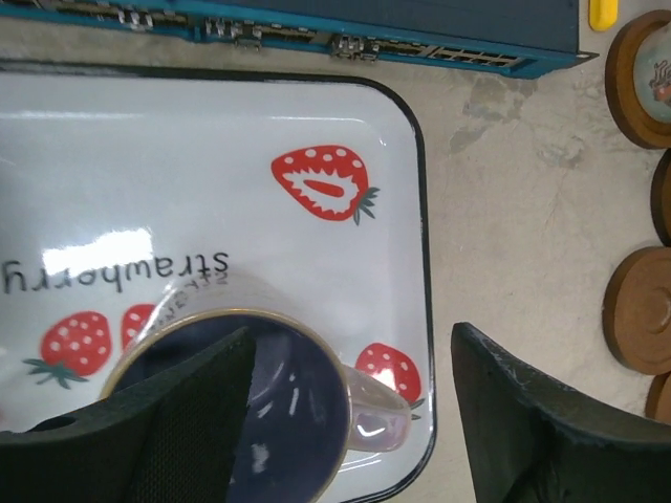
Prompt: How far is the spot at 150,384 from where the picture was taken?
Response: 0.095 meters

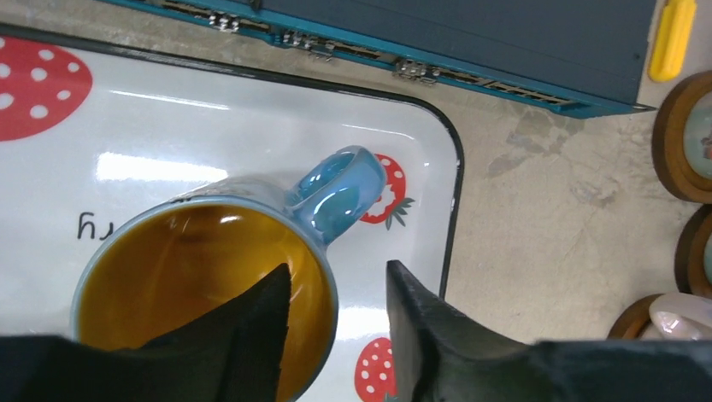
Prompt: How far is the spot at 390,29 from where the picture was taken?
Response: 0.198 meters

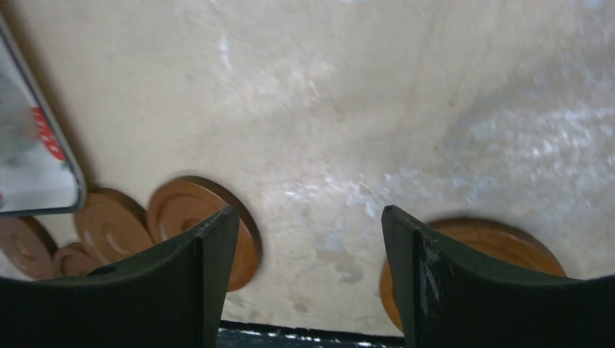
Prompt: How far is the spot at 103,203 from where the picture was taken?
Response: 0.289 meters

